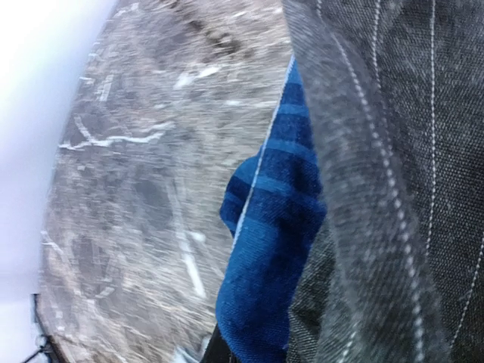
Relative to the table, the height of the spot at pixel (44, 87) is 0.052 m.
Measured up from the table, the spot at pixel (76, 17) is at 0.047 m.
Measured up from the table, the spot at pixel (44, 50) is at 0.077 m.
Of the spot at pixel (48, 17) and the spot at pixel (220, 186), the spot at pixel (48, 17) is higher.
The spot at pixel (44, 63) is 0.068 m above the table.
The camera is 0.133 m above the table.
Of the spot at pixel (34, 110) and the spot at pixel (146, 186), the spot at pixel (146, 186) is lower.
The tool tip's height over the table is 0.048 m.
